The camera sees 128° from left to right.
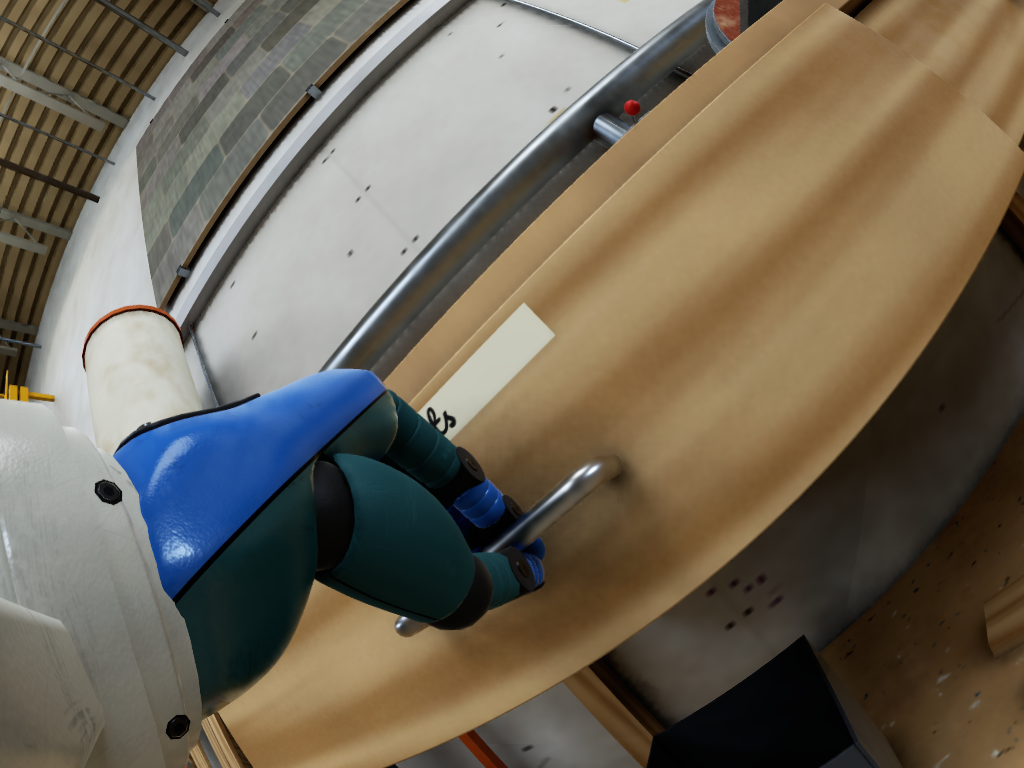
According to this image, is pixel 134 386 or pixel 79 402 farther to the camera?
pixel 79 402

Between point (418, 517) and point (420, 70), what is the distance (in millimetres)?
1656

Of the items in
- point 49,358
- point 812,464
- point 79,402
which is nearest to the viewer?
point 812,464

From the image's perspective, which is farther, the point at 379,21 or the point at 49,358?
the point at 49,358

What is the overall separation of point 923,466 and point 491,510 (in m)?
0.99

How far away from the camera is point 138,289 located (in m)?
1.95

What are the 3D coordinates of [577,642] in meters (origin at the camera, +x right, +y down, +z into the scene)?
(0.028, 0.112, 0.176)

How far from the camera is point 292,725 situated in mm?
232

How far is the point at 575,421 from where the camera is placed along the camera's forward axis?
0.19 m

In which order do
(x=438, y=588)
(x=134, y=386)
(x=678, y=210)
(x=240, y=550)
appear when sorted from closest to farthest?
(x=240, y=550) → (x=438, y=588) → (x=678, y=210) → (x=134, y=386)

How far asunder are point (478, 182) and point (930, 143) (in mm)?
1115

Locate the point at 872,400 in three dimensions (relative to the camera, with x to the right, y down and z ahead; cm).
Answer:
(14.4, 0.7, 14.3)

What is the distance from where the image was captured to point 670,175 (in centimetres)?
18.6

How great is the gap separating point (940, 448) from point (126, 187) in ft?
15.10

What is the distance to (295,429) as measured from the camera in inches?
3.16

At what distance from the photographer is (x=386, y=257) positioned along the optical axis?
120.9 cm

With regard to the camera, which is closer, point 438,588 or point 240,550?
point 240,550

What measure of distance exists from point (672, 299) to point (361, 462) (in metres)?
0.14

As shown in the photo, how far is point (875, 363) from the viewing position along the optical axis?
0.14 meters

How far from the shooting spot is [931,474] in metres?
0.65

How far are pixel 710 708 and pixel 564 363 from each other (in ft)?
1.78

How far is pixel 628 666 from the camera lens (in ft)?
2.74

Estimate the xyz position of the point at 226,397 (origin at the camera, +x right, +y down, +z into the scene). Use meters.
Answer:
(-1.027, 0.049, 1.429)
